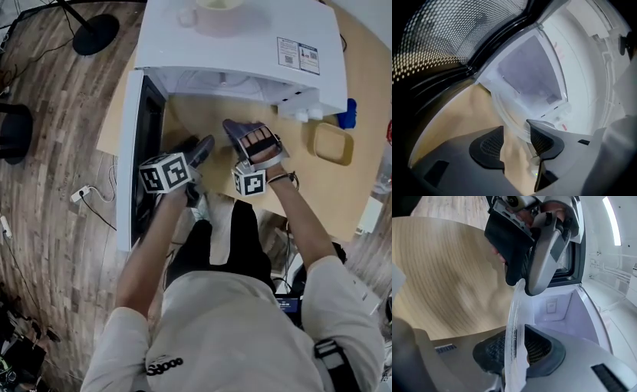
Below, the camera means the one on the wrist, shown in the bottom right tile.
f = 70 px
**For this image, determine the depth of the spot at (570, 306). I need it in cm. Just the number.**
25.0

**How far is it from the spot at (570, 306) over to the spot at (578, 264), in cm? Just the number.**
18.6

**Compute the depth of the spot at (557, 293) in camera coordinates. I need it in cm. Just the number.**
23.3

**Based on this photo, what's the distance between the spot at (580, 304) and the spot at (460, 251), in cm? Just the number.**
33.5

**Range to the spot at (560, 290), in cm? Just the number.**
22.4

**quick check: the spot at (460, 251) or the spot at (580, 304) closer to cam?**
spot at (460, 251)

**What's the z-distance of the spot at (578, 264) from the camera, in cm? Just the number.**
15.5

